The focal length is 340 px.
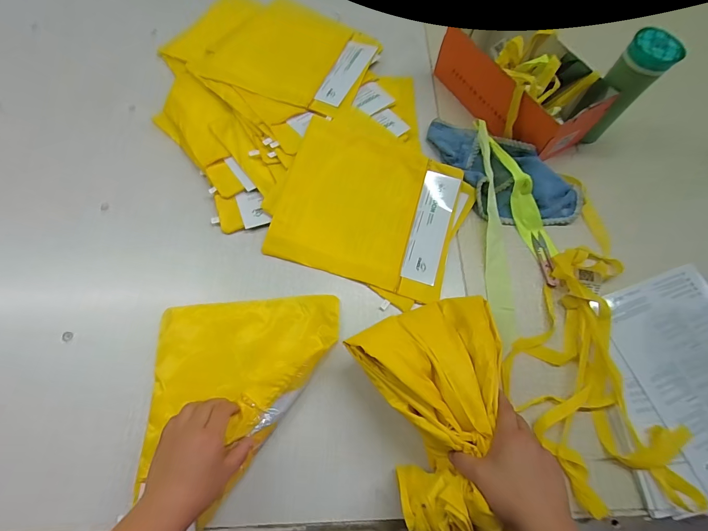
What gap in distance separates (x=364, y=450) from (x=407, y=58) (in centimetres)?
81.2

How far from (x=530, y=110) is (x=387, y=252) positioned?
36.8 cm

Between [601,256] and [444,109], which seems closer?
[601,256]

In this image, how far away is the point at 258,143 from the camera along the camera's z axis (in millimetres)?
612

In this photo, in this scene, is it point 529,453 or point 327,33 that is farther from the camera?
point 327,33

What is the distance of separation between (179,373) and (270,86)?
55.1 cm

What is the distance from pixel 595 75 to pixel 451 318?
1.671ft

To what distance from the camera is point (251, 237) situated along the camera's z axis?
0.57 metres

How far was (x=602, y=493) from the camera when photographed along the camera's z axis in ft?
1.58

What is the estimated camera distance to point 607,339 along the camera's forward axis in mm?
525

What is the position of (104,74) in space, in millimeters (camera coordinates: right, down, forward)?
(-498, -382, 680)

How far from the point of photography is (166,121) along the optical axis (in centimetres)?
65.3

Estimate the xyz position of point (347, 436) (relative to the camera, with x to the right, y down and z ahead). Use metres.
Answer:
(-0.009, 0.236, 0.469)

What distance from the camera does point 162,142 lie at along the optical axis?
63.9cm

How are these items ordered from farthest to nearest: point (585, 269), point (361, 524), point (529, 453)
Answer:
point (585, 269), point (361, 524), point (529, 453)

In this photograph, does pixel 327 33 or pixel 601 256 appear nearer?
pixel 601 256

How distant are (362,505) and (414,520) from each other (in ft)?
0.31

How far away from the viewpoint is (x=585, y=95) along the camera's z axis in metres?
0.62

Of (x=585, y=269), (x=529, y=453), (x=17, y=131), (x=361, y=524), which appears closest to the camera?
(x=529, y=453)

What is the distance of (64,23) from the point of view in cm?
75.4

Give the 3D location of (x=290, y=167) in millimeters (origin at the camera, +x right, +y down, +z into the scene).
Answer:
(-111, -172, 595)

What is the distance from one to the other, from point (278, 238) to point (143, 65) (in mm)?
496

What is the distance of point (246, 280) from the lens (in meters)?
0.56
